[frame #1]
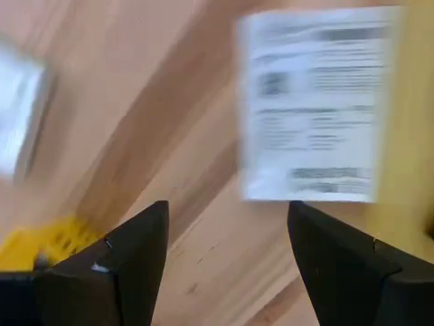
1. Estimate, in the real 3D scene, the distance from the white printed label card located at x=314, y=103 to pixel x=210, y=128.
70mm
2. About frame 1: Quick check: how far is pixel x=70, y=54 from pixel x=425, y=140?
247mm
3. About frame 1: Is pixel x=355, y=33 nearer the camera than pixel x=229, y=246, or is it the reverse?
pixel x=355, y=33
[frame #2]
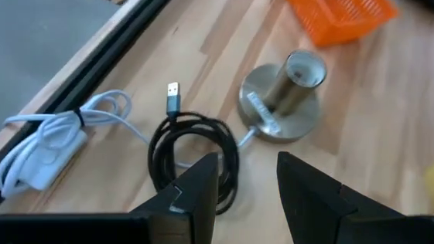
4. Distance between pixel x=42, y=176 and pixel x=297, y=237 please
221mm
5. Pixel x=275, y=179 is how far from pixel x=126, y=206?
150mm
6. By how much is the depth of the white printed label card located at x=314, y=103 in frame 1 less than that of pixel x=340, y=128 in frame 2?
124mm
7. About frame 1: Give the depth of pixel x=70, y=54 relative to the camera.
202mm
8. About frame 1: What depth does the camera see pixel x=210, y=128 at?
206mm
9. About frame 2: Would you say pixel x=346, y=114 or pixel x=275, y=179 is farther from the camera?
pixel x=346, y=114
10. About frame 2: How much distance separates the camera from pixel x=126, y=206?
235mm
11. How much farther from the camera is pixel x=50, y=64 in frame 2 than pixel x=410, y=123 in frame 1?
1019mm
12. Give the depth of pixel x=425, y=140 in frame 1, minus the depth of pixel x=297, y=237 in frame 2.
112mm
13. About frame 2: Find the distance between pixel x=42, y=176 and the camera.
218mm
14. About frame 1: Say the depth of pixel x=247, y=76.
181mm
